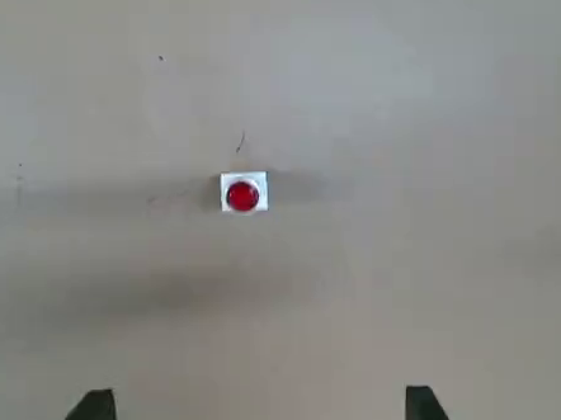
[INFO] wrist-cam end effector alignment to the red-capped pale stub switch at (244, 190): 2.9 centimeters to the left, then 5.0 centimeters up
[INFO] the red-capped pale stub switch at (244, 190) along-axis offset from the fingertips: 22.4 centimeters
